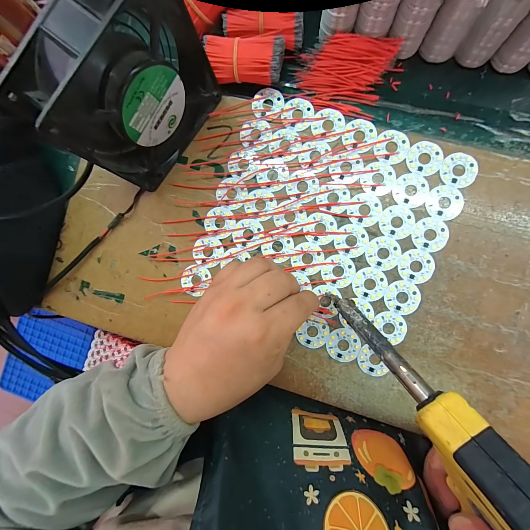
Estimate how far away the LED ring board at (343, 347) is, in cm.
23.7
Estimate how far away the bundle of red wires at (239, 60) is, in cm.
23.4
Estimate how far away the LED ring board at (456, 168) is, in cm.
22.6
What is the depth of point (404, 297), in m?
0.23
